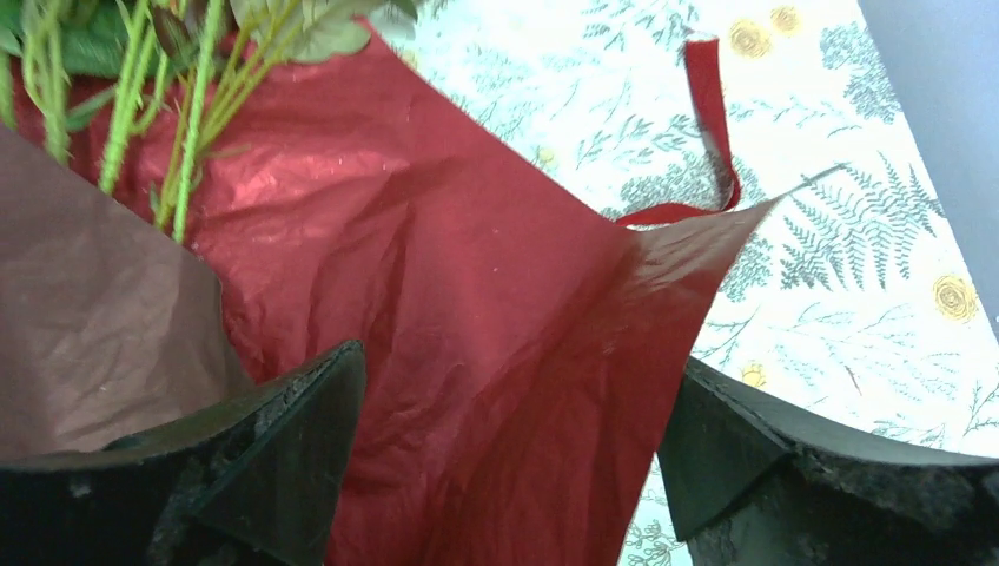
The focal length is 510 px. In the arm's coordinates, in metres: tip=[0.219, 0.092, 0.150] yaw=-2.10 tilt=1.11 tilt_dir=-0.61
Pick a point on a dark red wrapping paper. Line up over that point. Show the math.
Dark red wrapping paper: pixel (386, 235)
Going straight down, the gripper lands at: (463, 379)
Gap right in the picture: about -0.046 m
Gap up in the picture: about 0.083 m
Picture right, in the arm's axes = (cos(yaw), sin(yaw)) = (cos(-2.10), sin(-2.10)) = (-0.505, -0.863)
Picture up, in the arm's axes = (-sin(yaw), cos(yaw)) = (0.863, -0.505)
Move = gap right * picture right + gap up * picture up = -0.046 * (-0.505, -0.863) + 0.083 * (0.863, -0.505) = (0.095, -0.002) m
New position = tip + move = (0.219, 0.092) + (0.095, -0.002) = (0.314, 0.090) m
Distance to move = sqrt(0.095^2 + (-0.002)^2) = 0.095 m
Lined up already (within 0.02 m)? 0.095 >= 0.02, so no
